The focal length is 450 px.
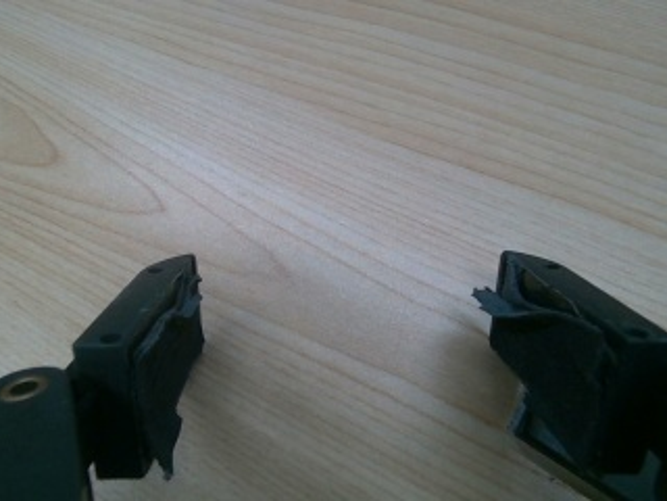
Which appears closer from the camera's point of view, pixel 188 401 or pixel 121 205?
pixel 188 401

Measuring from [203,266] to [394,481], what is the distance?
0.219 ft

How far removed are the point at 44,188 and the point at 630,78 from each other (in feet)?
0.628

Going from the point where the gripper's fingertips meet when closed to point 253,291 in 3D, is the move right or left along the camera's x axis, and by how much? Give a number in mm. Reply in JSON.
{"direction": "left", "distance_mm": 22}

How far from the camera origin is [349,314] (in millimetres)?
110

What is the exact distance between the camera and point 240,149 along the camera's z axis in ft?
0.446

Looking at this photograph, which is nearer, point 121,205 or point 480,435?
point 480,435

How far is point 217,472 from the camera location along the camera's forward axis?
90 millimetres

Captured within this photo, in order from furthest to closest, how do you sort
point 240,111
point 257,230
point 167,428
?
point 240,111, point 257,230, point 167,428

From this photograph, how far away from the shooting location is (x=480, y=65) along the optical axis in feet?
0.524

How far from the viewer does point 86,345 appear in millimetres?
60

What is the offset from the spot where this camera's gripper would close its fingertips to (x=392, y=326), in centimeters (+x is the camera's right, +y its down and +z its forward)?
(1.2, 1.2, -0.4)

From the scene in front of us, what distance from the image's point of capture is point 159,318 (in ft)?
0.233

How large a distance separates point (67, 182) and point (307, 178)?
2.74 inches

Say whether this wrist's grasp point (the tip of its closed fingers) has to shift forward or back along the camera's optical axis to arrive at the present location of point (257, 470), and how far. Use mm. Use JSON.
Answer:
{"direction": "back", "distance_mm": 22}

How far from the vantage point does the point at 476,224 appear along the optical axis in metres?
0.125

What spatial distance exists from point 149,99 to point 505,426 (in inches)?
5.48

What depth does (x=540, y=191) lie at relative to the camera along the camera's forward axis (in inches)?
5.21

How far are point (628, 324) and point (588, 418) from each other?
15 mm

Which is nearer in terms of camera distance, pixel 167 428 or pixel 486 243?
pixel 167 428

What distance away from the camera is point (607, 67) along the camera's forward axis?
16.2cm

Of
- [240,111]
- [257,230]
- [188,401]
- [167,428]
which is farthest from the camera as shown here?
[240,111]

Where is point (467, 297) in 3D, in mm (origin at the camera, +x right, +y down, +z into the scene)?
(33, 12, 114)

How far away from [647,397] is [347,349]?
0.188 ft

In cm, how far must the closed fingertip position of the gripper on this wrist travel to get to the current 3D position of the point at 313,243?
1.4

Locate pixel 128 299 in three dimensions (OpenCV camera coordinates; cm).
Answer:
(-3.4, 0.8, 7.3)

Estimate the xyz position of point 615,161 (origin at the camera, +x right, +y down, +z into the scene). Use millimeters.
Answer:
(84, -26, 139)
